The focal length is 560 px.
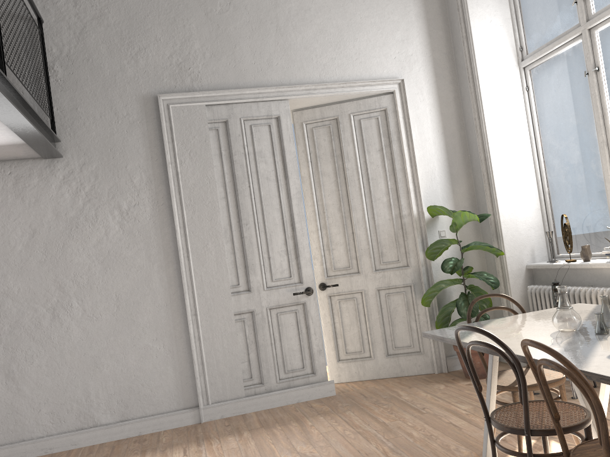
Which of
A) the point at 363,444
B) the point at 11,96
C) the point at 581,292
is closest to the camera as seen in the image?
the point at 11,96

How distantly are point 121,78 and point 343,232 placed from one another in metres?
2.53

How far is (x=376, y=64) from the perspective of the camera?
5.55 meters

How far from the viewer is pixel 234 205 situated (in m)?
5.17

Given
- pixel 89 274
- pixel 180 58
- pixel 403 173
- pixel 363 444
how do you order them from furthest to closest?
pixel 403 173, pixel 180 58, pixel 89 274, pixel 363 444

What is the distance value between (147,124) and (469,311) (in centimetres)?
321

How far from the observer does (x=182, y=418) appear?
485 centimetres

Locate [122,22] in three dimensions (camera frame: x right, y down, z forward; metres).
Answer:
(-1.63, -1.84, 5.03)

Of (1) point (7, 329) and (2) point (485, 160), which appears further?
(2) point (485, 160)

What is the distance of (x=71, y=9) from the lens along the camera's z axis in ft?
16.2

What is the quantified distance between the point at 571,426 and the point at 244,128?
3784mm

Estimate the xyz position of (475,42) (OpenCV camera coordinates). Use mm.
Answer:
(1639, -1793, 5410)

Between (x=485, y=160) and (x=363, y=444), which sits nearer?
(x=363, y=444)

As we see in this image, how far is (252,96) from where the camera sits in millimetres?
5238

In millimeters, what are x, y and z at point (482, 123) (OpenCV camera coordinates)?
(1710, -1012, 5413)

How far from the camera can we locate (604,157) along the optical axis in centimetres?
458

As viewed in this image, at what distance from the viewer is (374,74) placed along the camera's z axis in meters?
5.54

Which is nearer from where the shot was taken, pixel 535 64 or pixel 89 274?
pixel 89 274

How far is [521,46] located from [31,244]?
4856mm

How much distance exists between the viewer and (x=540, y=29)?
5206mm

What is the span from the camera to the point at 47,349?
15.3 feet

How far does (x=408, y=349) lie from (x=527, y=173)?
6.83 ft

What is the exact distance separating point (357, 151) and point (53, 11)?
303 centimetres
